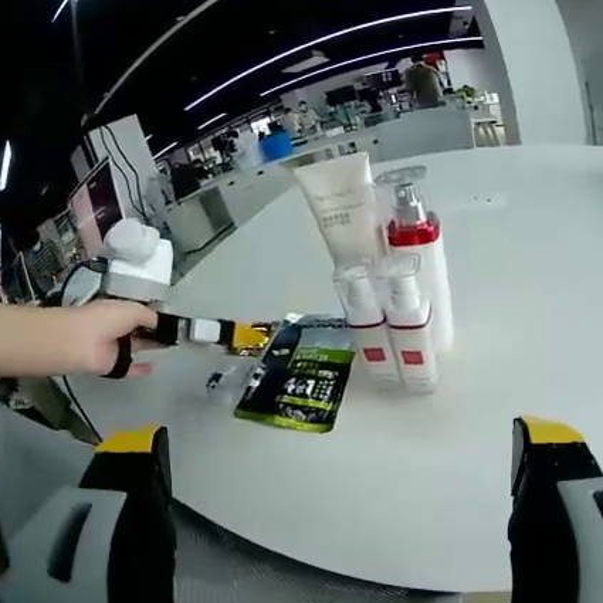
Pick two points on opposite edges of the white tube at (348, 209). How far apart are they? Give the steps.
Actual size ≈ 4.7 cm
Edge pixels: (316, 218), (374, 203)
Size in pixels = √((374 − 316)² + (218 − 203)²) = 60 px
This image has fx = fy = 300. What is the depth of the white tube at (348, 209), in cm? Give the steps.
Distance = focal length × actual size ÷ size in pixels = 300 × 4.7 ÷ 60 = 23.5 cm
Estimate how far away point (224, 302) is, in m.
0.496
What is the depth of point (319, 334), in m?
0.342
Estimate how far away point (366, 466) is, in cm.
20.0
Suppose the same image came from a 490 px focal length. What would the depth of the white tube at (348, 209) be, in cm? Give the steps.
Distance = focal length × actual size ÷ size in pixels = 490 × 4.7 ÷ 60 = 38.4 cm
